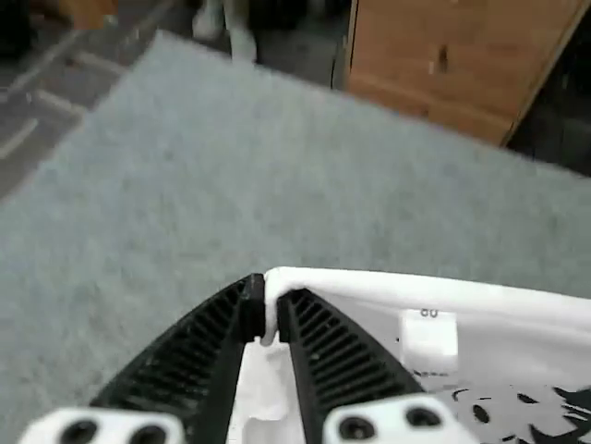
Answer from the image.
Q1. depth of the spot at column 540, row 128
A rough figure will do. Use a full sentence.
A1. From the look of it, the spot at column 540, row 128 is 1351 millimetres from the camera.

Q2. Find the difference in distance from the camera, the spot at column 369, row 74 versus the spot at column 153, row 421. A rough figure will do. Use a full sentence.
A2. With the spot at column 153, row 421 set to zero depth, the spot at column 369, row 74 sits at 1020 millimetres.

Q3. What's the z-distance of the spot at column 432, row 20 from the camera? A rough figure will do. Use a full sentence.
A3. The depth at the spot at column 432, row 20 is 923 millimetres.

Q4. What's the camera's distance to the spot at column 206, row 362? A rough figure will do. Use a full sentence.
A4. From the viewpoint of this photo, the spot at column 206, row 362 is 93 millimetres away.

Q5. How far back from the lens is the spot at column 386, row 224? A rough figure will do. Use a full sentence.
A5. The spot at column 386, row 224 has a depth from the camera of 448 millimetres.

Q6. From the camera's point of view, is the spot at column 57, row 154 more than 1000 millimetres away? (yes/no)
A6. no

Q7. What distance separates the spot at column 540, row 128 from the spot at column 57, row 154? A rough figure will do. Use a full sentence.
A7. Taking depth into account, the spot at column 540, row 128 and the spot at column 57, row 154 are 1391 millimetres apart.

